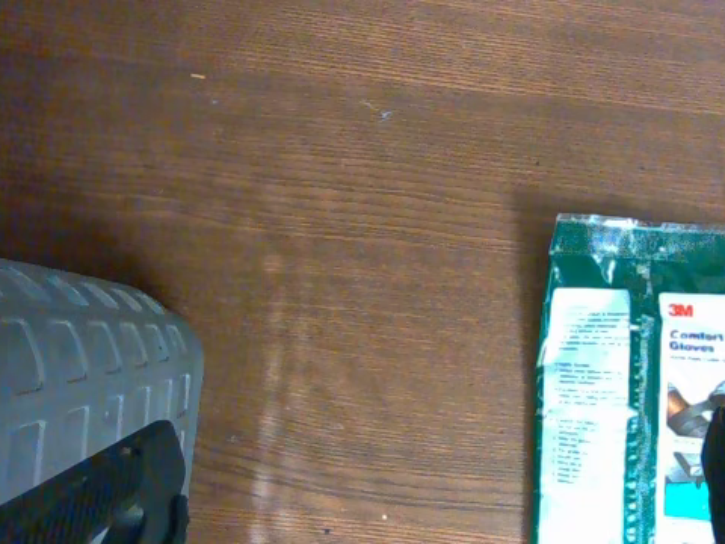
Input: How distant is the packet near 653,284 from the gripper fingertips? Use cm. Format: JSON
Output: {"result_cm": 24.9}
